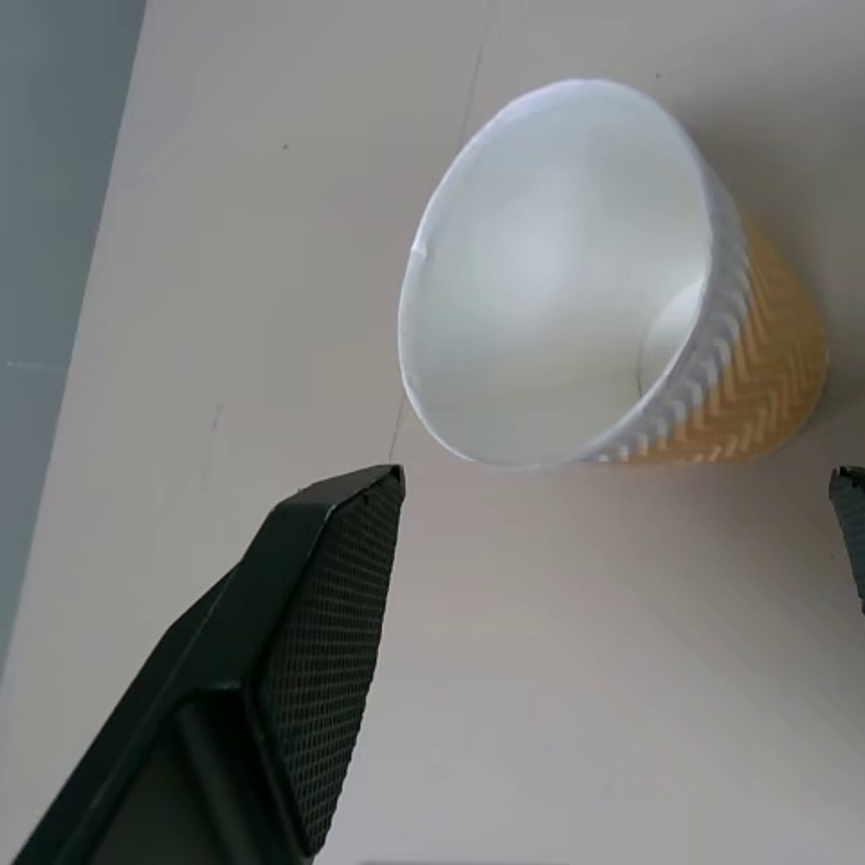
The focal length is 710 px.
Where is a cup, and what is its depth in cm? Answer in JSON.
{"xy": [599, 314], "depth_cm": 19.0}
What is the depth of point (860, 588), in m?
0.097
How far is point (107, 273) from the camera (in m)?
0.528
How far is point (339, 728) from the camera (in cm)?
7.6
